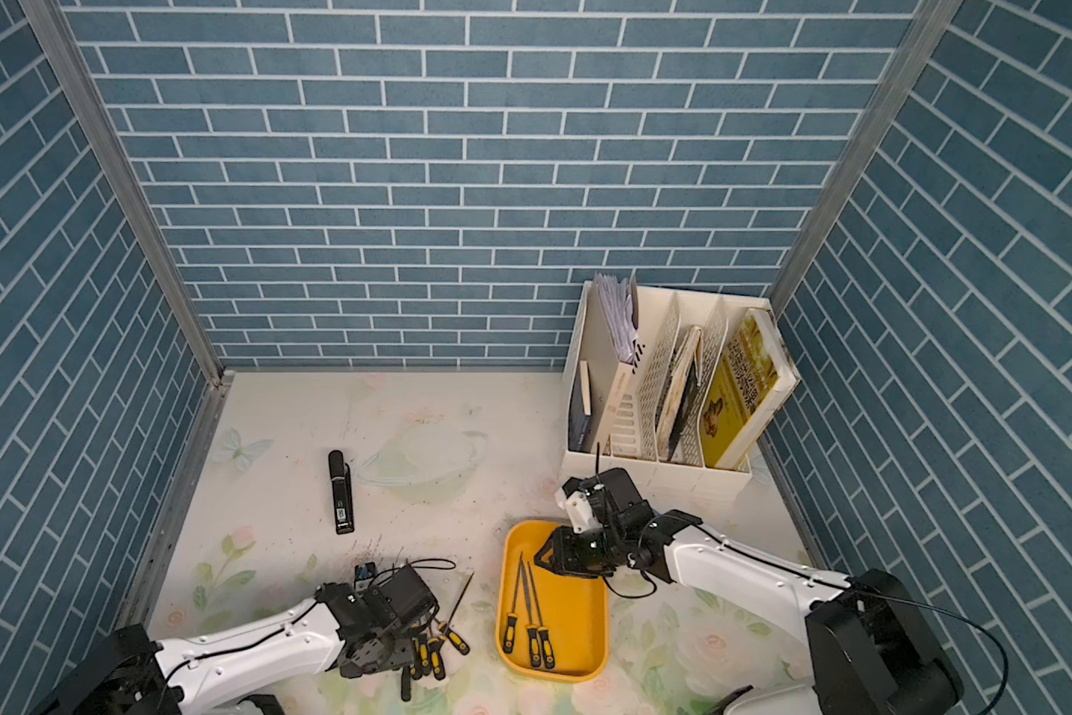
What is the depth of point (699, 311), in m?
1.007
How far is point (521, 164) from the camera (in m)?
0.915
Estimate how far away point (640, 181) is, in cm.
93.6
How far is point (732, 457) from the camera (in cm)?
100.2
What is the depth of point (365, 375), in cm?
123.0
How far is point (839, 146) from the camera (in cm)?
90.0
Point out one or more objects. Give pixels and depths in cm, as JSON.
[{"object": "yellow cover book", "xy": [758, 379], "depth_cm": 90.1}, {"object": "purple striped papers", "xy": [618, 295], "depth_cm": 93.6}, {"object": "old black cover book", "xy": [674, 419], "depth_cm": 103.5}]
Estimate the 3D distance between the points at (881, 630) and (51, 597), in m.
0.983
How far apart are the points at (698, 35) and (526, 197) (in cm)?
32.6
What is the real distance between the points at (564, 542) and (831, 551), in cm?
55.4
